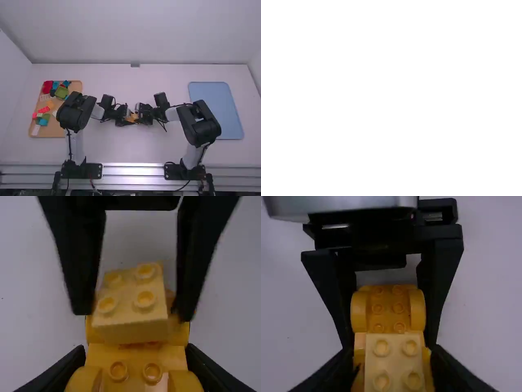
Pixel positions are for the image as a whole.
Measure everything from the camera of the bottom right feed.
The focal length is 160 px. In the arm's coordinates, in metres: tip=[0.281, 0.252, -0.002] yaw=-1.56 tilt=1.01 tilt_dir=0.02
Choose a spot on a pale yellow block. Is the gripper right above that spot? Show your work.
Pale yellow block: pixel (397, 361)
Where the gripper would land: (393, 354)
Offset right in the picture ≈ 0.003 m
Offset up in the picture ≈ -0.005 m
Picture right, in the arm's axes = (cos(yaw), sin(yaw)) = (cos(-1.56), sin(-1.56)) = (0.011, -1.000)
Picture up, in the arm's axes = (-sin(yaw), cos(yaw)) = (1.000, 0.011)
Move = offset right × picture right + offset up × picture up = 0.003 × (0.011, -1.000) + (-0.005) × (1.000, 0.011) = (-0.005, -0.003) m
Goal = tip + move = (0.281, 0.252) + (-0.005, -0.003) = (0.276, 0.249) m
Distance to move = √((-0.005)² + (-0.003)²) = 0.006 m
Lined up (within 0.02 m)? 0.006 < 0.02, so yes
